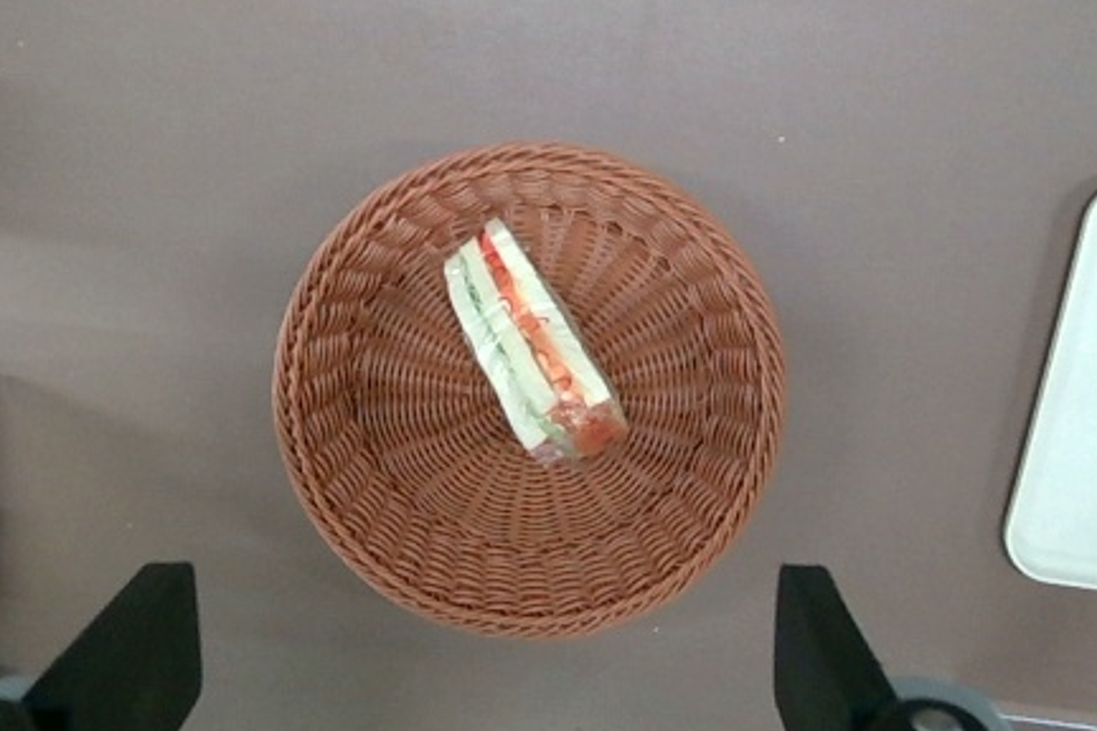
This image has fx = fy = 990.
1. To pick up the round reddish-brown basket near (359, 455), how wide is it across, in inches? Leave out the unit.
11.4
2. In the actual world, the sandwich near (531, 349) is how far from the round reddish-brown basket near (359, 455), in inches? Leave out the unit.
6.2
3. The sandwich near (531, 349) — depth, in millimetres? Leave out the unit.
512
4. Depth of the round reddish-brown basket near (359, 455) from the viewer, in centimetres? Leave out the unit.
60.1
